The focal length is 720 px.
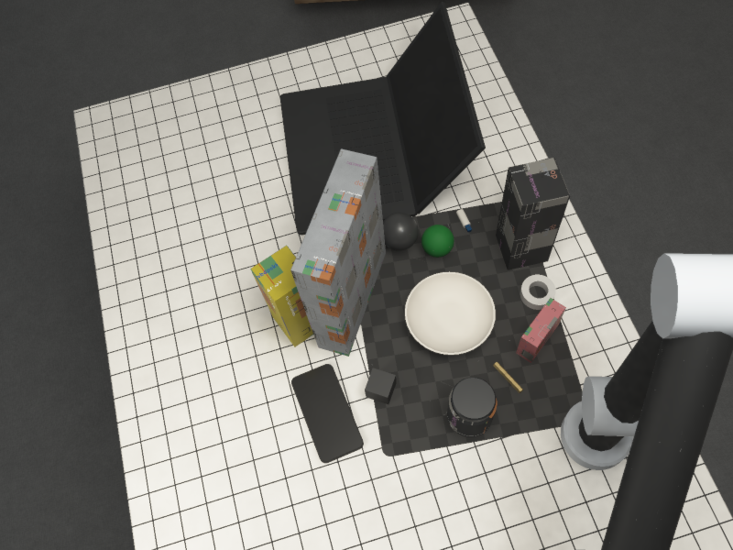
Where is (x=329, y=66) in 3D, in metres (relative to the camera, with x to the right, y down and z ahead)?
(-0.076, -0.428, 1.481)

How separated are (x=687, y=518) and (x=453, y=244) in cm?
55.0

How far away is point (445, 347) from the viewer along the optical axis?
3.858 feet

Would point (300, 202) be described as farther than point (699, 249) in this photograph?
No

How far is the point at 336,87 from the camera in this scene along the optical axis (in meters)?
1.439

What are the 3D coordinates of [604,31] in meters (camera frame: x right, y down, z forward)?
(0.774, -0.792, 2.348)

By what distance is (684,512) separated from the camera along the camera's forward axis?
1.053 metres

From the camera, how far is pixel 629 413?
0.893 meters

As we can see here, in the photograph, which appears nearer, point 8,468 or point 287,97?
point 287,97

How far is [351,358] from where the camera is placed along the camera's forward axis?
3.918ft

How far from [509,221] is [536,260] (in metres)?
0.119

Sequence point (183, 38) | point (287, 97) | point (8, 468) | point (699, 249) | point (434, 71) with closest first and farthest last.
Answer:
point (434, 71)
point (287, 97)
point (8, 468)
point (699, 249)
point (183, 38)

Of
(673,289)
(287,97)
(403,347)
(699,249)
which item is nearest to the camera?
(673,289)

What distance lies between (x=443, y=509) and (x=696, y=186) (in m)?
1.426

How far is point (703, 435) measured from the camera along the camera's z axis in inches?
26.33

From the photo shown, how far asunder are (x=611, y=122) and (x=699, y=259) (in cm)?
166.7

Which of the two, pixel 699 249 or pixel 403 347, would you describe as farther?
pixel 699 249

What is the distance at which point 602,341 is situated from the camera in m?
1.178

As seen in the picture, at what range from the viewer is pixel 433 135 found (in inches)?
50.03

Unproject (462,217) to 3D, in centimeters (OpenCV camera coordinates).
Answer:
(17.1, -10.2, 128.5)

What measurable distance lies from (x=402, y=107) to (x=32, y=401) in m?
1.275

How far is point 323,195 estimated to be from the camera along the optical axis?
99.6 cm

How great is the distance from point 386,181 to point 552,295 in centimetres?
36.7
